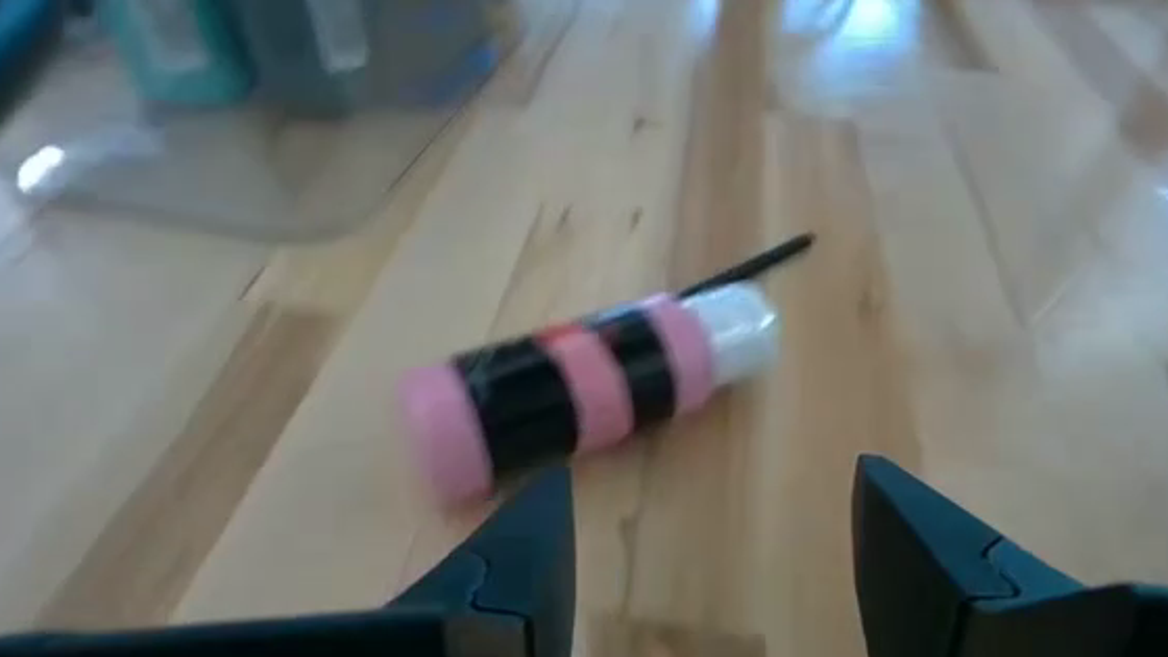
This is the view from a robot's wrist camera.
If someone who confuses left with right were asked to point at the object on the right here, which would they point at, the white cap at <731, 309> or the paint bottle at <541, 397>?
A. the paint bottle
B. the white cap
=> A. the paint bottle
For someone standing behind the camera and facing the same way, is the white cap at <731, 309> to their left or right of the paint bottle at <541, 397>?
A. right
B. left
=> A. right
